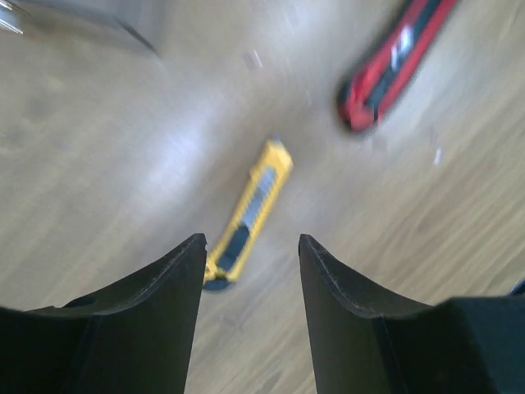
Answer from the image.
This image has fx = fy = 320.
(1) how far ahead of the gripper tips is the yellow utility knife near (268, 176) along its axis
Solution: 0.087 m
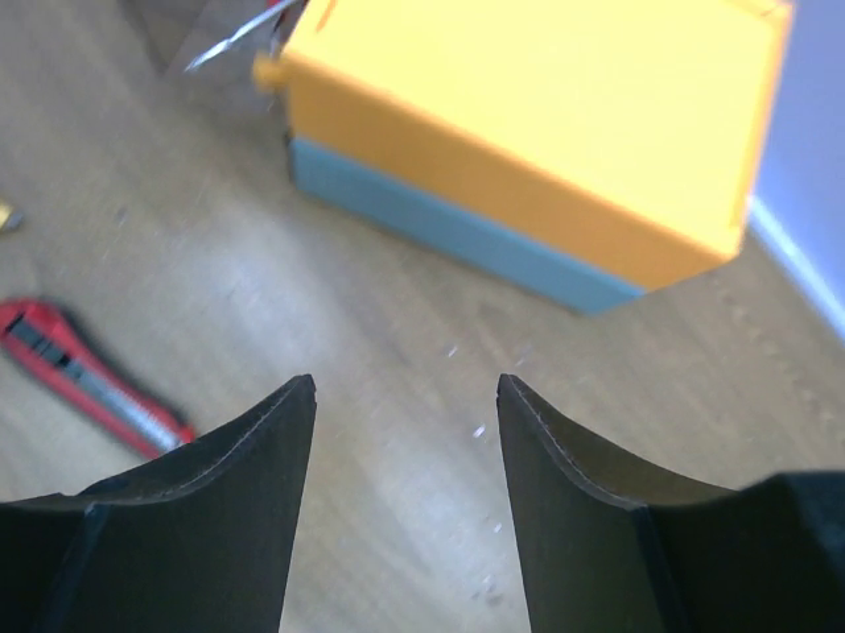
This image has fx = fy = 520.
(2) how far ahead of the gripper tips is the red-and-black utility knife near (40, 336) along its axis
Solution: 0.106 m
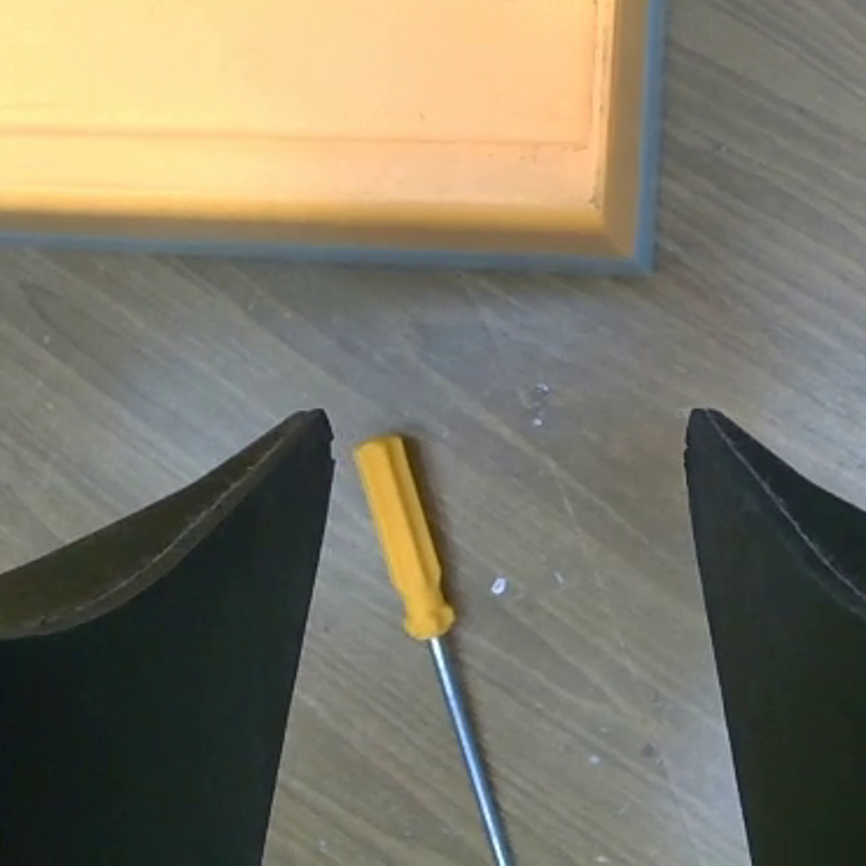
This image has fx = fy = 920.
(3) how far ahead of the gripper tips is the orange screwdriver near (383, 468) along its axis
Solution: 0.074 m
